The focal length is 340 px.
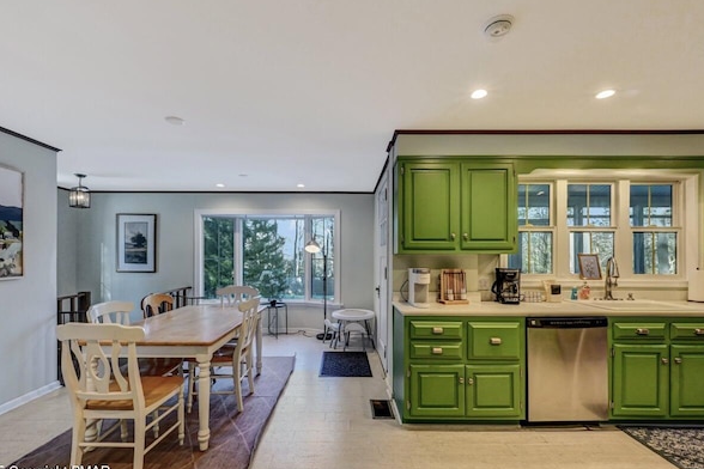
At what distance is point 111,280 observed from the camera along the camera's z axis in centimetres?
571

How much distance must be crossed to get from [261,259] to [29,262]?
329 cm

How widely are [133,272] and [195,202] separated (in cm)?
159

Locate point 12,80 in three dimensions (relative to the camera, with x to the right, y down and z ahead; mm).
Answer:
(-2169, -983, 2124)

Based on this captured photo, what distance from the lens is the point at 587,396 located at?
271 cm

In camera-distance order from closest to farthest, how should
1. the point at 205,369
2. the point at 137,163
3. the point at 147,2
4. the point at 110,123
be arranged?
the point at 147,2, the point at 205,369, the point at 110,123, the point at 137,163

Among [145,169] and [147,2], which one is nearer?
[147,2]

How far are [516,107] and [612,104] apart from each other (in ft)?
2.22

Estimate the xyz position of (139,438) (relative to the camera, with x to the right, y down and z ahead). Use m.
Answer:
(-1.28, 1.23, 1.99)

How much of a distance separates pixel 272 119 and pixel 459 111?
4.85 ft

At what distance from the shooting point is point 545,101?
2490 millimetres

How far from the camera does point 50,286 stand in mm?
3407

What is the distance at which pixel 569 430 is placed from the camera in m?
2.69

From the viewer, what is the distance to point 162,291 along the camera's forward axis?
225 inches

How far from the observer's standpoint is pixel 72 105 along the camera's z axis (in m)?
2.49

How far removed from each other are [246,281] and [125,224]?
2265mm

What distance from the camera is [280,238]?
20.2 ft

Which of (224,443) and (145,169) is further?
(145,169)

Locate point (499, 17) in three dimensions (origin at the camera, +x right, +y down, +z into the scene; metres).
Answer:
(0.69, -1.01, 1.61)

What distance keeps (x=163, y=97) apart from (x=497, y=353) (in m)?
3.14

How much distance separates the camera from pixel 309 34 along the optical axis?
5.58ft

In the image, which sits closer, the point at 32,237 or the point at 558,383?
the point at 558,383

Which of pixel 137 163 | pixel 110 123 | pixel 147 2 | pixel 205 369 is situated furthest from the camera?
pixel 137 163
